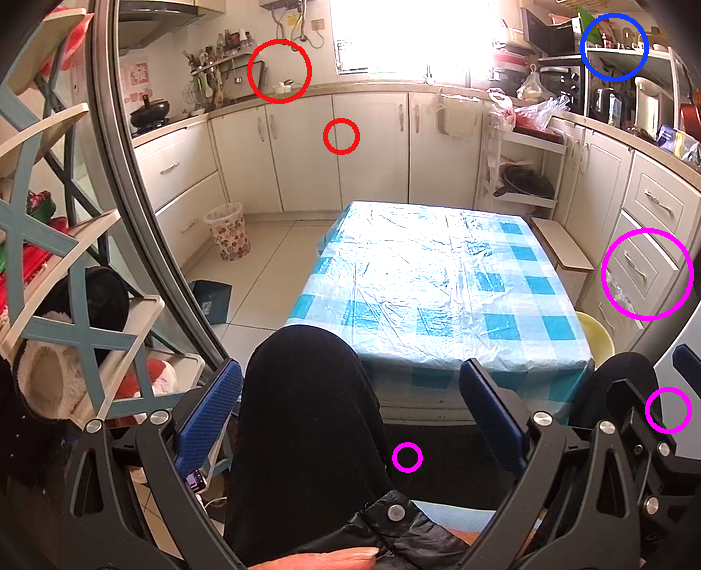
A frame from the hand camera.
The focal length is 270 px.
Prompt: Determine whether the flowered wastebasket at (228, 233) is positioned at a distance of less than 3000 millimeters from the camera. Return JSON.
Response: {"answer": true}

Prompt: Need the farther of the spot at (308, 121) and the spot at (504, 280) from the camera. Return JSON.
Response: {"answer": "spot at (308, 121)"}

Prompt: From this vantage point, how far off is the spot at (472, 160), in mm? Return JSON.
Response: {"answer_mm": 1130}

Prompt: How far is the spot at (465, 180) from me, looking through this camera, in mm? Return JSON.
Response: {"answer_mm": 1208}

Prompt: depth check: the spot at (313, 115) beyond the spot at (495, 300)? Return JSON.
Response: {"answer": true}

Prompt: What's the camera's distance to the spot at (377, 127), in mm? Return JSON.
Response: {"answer_mm": 1135}

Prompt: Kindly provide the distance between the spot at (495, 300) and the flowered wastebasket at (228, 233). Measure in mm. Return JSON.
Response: {"answer_mm": 1199}

